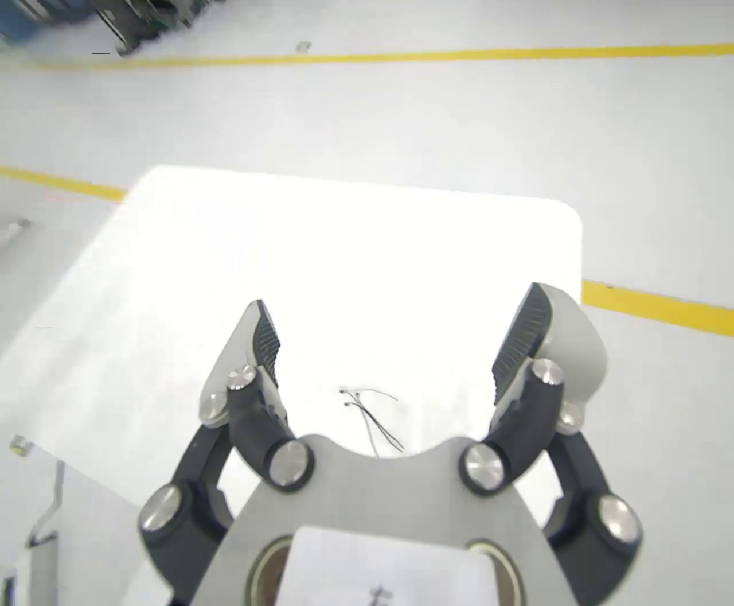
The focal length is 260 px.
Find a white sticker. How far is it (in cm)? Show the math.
Position in the image: (332, 567)
Opposite edges: (286, 566), (493, 566)
Size in pixels = 493 - 286 = 207 px
Physical size ~ 3.5 cm
Distance = focal length * physical size / size in pixels = 260 * 3.5 / 207 = 4.4 cm
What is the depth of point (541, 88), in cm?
144.0
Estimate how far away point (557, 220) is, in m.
0.408
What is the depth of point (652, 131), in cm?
119.2
